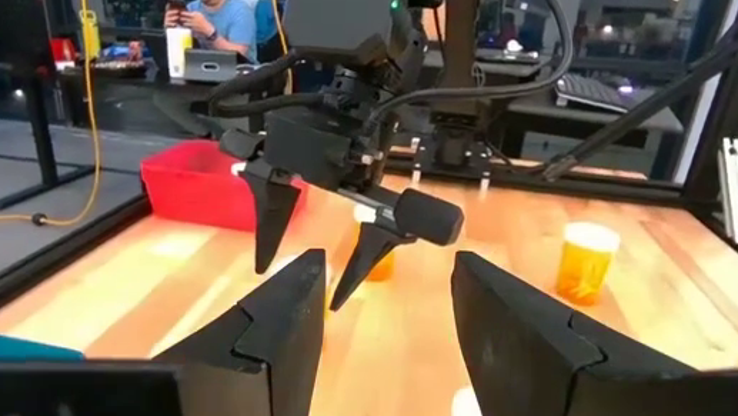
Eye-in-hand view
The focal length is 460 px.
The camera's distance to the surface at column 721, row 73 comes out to 0.7 m.
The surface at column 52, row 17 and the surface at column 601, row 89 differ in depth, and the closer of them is the surface at column 601, row 89.
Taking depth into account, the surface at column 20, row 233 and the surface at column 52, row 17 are 1.1 m apart.
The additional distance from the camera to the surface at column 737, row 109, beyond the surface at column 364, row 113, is 0.4 m.
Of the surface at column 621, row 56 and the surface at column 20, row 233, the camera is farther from the surface at column 621, row 56.
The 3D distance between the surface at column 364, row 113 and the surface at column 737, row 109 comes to 0.6 m.
